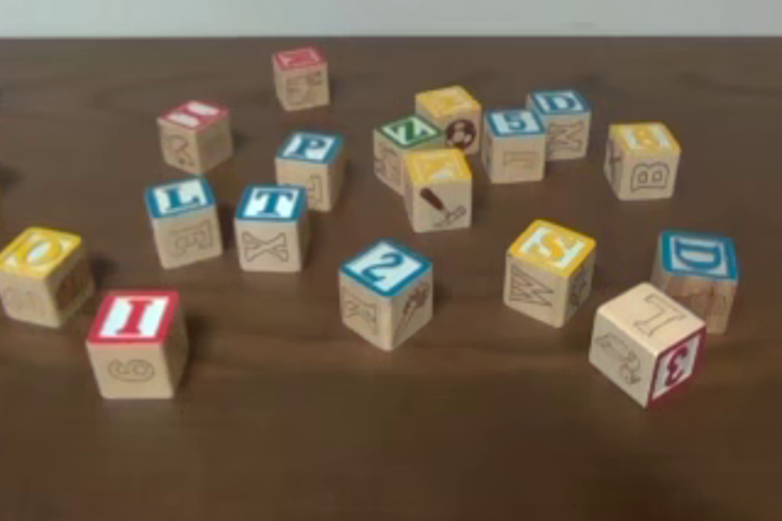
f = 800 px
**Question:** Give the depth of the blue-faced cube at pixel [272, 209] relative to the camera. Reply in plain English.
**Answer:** The blue-faced cube at pixel [272, 209] appears at a camera distance of 375 millimetres.

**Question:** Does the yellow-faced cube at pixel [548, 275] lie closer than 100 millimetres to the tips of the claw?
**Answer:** no

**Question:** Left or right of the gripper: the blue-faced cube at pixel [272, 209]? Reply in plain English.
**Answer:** Measured against the claw, the blue-faced cube at pixel [272, 209] lies left.

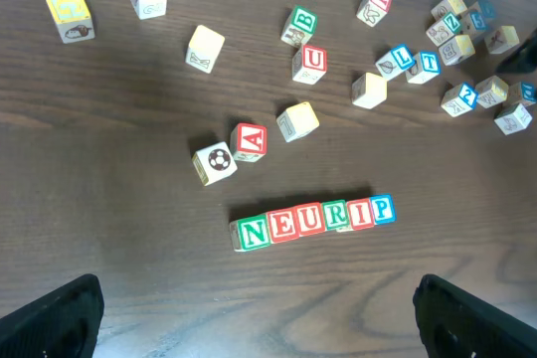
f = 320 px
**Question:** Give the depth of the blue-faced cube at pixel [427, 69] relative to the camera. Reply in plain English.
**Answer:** The blue-faced cube at pixel [427, 69] appears at a camera distance of 425 millimetres.

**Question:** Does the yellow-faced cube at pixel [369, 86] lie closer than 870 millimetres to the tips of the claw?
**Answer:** yes

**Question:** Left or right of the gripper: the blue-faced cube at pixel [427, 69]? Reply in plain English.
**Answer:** Measured against the claw, the blue-faced cube at pixel [427, 69] lies right.

